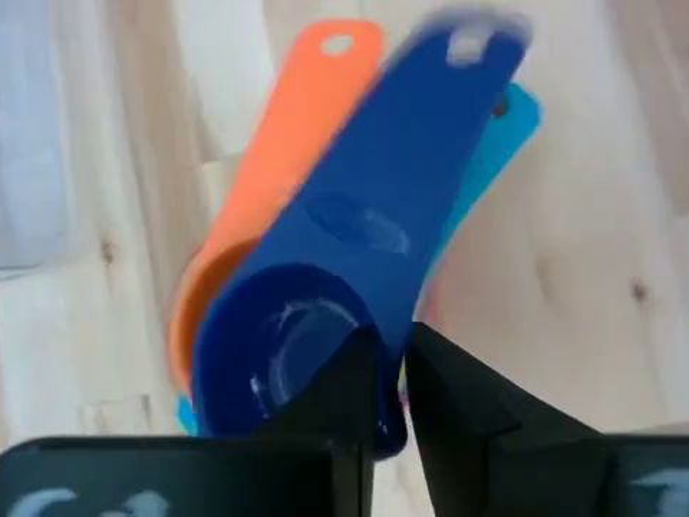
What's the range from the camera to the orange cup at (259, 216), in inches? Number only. 5.3
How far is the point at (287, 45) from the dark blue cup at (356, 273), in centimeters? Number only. 14.1
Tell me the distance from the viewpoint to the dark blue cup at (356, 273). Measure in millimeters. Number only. 119
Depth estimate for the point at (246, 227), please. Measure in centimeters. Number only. 13.6
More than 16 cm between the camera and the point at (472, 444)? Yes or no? No.
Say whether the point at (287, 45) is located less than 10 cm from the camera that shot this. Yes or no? No.
